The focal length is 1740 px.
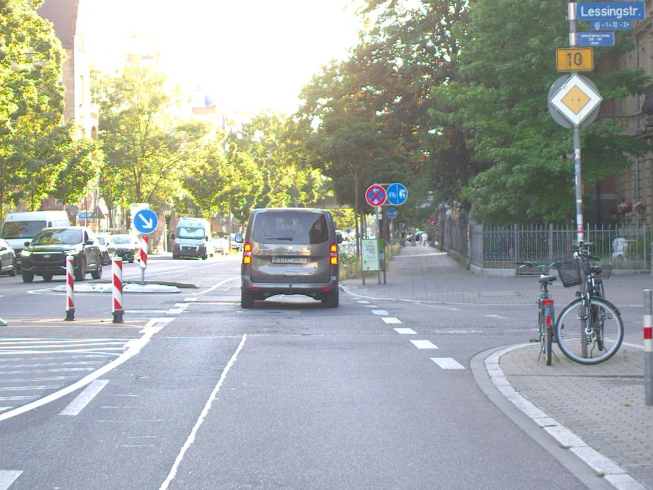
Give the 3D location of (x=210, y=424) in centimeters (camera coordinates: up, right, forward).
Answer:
(-134, -87, 1302)

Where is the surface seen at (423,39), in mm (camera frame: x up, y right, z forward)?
(6911, 3262, 58797)

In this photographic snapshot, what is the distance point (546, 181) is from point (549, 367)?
108 ft

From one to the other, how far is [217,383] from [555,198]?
126ft

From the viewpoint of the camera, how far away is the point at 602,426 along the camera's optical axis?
13196mm

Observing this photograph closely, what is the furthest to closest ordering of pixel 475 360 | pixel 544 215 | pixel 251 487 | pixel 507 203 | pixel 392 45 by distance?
pixel 392 45 > pixel 544 215 > pixel 507 203 > pixel 475 360 > pixel 251 487

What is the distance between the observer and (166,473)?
10.5 meters

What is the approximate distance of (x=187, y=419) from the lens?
13368 millimetres

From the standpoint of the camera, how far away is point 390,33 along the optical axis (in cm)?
6167

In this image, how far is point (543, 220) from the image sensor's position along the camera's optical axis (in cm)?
5445

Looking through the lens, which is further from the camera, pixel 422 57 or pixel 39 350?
pixel 422 57

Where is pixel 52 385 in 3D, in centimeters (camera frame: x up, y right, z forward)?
(-128, -252, 1598)

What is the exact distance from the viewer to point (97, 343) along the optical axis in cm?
2128

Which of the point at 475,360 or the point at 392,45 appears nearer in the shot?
the point at 475,360

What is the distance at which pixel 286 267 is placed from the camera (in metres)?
31.9

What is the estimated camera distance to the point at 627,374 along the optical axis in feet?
55.5

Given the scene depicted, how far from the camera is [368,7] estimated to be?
218 feet

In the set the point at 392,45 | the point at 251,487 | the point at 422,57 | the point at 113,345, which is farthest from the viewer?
the point at 392,45

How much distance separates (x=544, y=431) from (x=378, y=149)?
48432 mm

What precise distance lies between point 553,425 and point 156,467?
3.87 m

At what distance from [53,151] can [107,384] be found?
190 feet

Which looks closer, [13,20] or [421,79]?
[13,20]

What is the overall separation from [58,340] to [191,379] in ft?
19.1
